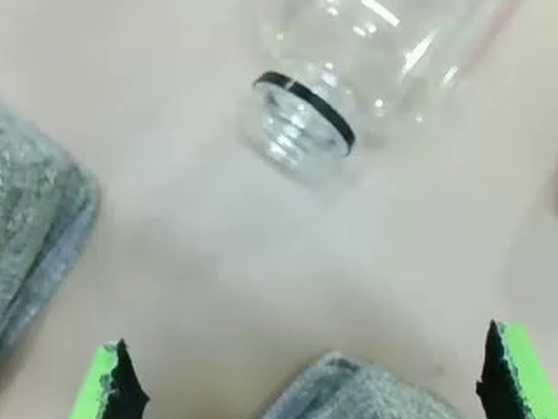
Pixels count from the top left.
<question>What is the depth value of the surface at x=106, y=39? Use centimeters.</question>
<answer>~24.5 cm.</answer>
<question>Find the distance between the surface at x=539, y=216 and the surface at x=240, y=103. Use centimeters.</question>
<answer>~12.8 cm.</answer>
<question>What depth does the camera see the surface at x=240, y=103 at? Use centimeters.</question>
<answer>~24.3 cm.</answer>
<question>I want to know how far the surface at x=508, y=193 is from the surface at x=518, y=32. Use centimeters.</question>
<answer>~7.2 cm.</answer>
